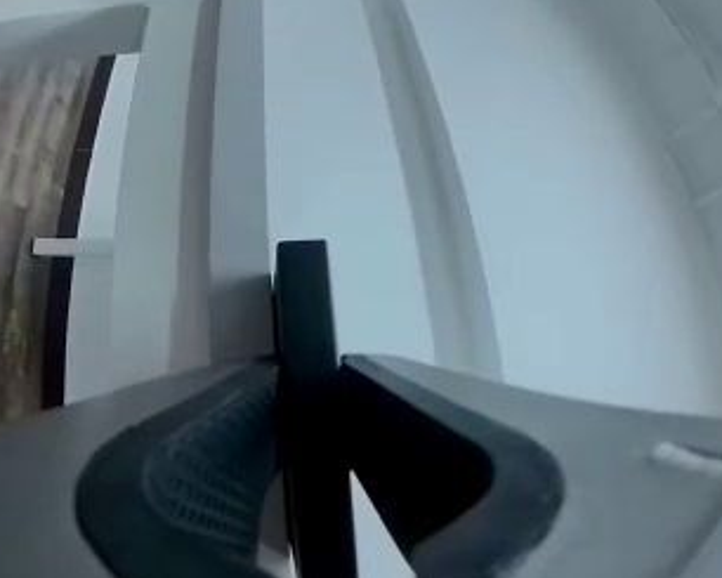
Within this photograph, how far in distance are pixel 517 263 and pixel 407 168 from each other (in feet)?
1.75

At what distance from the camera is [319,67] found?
1304mm

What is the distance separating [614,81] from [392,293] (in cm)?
178.8

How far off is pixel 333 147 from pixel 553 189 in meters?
0.88

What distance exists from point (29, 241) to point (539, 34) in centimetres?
243.4

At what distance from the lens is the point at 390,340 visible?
1208mm

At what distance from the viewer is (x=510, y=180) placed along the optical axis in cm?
126.3

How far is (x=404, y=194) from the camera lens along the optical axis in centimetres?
130.5

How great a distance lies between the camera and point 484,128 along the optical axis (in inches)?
50.22

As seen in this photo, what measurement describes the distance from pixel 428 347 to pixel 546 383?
403 millimetres

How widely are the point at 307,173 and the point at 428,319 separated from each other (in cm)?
66.1

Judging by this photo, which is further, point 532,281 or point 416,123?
point 416,123

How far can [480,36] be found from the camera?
1387 mm

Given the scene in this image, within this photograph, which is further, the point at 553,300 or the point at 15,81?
the point at 553,300

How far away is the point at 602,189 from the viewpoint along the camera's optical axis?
4.562ft

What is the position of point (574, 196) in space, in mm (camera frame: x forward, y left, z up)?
(1336, -872, 324)

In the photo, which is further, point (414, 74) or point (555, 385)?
point (414, 74)

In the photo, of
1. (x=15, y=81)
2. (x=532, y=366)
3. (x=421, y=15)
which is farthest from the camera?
(x=421, y=15)

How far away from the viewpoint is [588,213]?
134.2 cm

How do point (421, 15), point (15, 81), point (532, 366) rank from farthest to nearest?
point (421, 15), point (532, 366), point (15, 81)

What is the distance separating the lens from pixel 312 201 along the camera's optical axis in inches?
47.36

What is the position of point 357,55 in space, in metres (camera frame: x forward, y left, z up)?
(1.363, -0.011, 1.031)

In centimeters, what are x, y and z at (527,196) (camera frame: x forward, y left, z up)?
(126.8, -62.8, 31.4)
